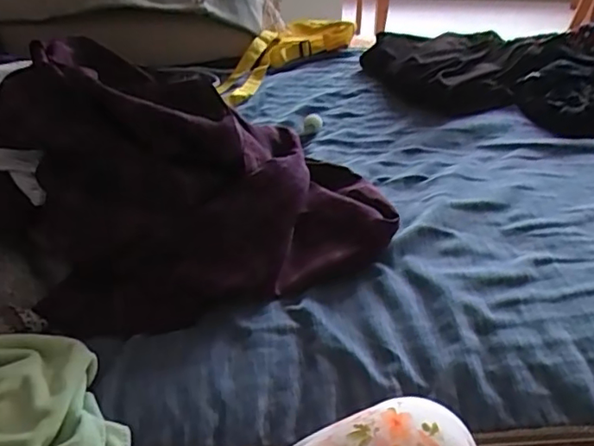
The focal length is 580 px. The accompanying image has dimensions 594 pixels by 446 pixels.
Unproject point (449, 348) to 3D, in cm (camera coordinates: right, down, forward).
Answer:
(13.2, 11.0, 49.9)

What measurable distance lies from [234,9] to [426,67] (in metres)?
0.39

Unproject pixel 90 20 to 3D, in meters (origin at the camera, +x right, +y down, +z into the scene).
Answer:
(-0.360, -0.353, 1.020)

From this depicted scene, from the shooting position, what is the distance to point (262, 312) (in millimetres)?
544

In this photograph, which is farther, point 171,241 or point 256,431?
point 171,241

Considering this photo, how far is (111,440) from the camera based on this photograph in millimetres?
434

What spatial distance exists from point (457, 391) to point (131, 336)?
28.5cm

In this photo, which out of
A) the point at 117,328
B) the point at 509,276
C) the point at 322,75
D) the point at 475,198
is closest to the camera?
the point at 117,328

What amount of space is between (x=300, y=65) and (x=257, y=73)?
0.291 feet

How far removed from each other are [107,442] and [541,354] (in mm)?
368

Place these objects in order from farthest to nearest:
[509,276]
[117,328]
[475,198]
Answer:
[475,198] > [509,276] > [117,328]

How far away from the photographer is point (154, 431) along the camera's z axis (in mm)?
449

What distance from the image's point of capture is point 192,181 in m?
0.55

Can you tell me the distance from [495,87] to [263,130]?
18.68 inches

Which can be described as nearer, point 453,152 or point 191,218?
point 191,218

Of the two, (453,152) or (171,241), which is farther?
(453,152)

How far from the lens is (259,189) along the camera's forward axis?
1.891ft

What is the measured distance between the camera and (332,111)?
3.010 ft

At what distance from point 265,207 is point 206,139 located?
3.41 inches

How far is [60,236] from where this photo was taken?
56.7cm

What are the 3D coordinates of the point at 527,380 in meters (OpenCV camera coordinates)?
(0.195, 0.134, 0.485)

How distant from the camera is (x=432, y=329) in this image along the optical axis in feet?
1.72

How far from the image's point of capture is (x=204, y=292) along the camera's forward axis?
534mm
